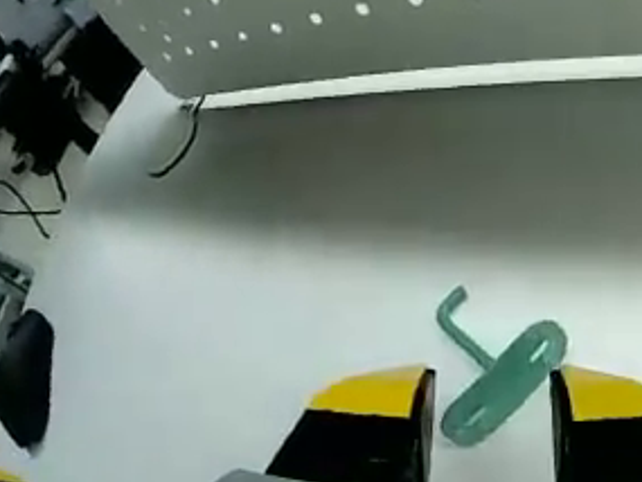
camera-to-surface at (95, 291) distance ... 30 centimeters
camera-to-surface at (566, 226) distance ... 14 centimeters
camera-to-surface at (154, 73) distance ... 31 centimeters
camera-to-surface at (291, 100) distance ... 26 centimeters
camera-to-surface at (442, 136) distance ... 19 centimeters
